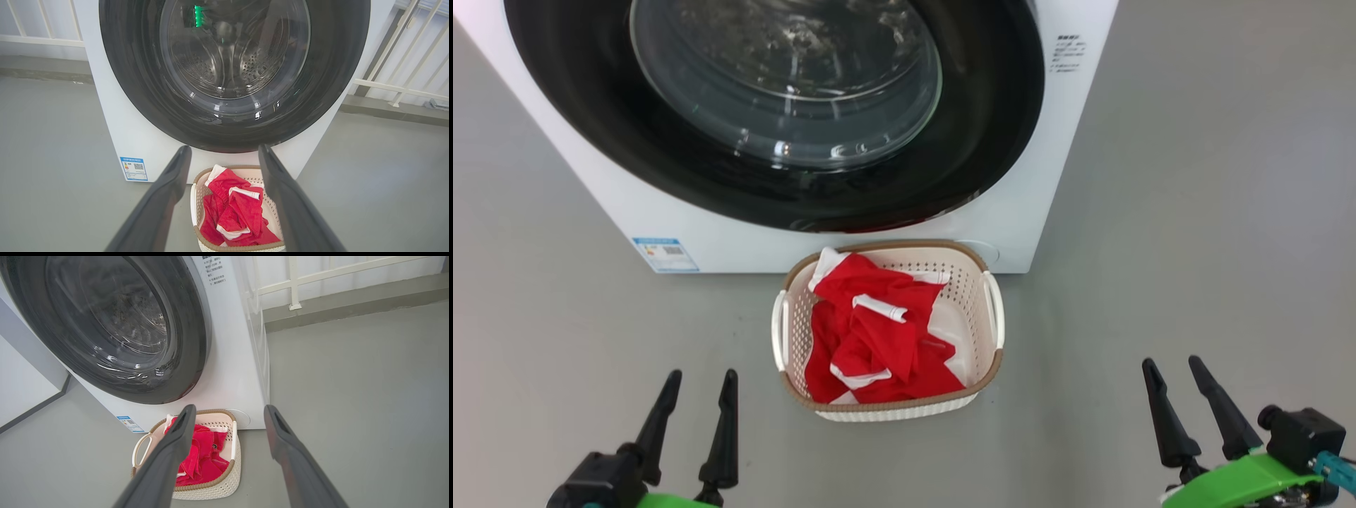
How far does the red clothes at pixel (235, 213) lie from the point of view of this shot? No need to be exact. 18 in
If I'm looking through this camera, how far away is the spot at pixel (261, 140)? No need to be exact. 18 in
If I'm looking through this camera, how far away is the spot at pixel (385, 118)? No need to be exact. 55 in
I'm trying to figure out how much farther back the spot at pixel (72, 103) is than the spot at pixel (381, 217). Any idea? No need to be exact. 6 in
